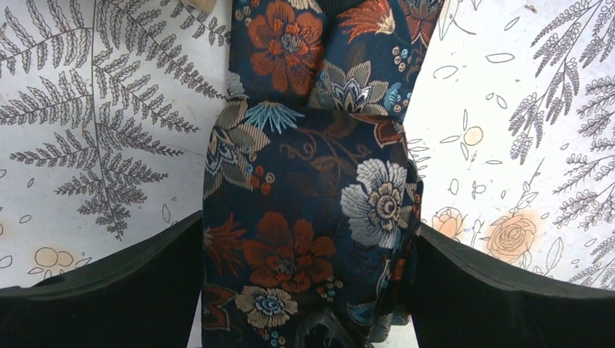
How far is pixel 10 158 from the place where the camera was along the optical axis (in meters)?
0.135

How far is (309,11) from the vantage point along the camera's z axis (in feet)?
0.398

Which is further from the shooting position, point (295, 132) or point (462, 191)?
point (462, 191)

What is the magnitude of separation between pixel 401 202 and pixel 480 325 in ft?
0.131

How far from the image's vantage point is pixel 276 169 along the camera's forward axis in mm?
100

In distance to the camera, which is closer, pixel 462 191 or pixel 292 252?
pixel 292 252

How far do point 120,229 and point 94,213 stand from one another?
0.013 meters

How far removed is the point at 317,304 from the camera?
0.359 feet

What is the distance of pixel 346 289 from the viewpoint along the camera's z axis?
0.107 meters

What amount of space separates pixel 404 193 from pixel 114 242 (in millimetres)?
132

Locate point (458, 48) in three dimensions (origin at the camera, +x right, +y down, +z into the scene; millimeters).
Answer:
(64, -53, 138)

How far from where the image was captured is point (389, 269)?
109 mm

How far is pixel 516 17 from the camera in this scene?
135 millimetres

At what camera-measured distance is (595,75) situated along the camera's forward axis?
0.483 ft

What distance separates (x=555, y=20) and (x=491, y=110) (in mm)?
43

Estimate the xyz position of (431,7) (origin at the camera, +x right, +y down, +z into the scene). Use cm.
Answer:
(4.7, -6.3, 12.3)

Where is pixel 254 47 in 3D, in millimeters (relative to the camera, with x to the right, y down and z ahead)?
(-20, -48, 125)

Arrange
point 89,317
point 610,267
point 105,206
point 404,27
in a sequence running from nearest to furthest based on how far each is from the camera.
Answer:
point 89,317 < point 404,27 < point 105,206 < point 610,267

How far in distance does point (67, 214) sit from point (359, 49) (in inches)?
5.65

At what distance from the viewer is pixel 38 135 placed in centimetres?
13.3

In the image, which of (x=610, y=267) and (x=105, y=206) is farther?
(x=610, y=267)

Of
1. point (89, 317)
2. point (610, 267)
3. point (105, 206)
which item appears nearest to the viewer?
point (89, 317)
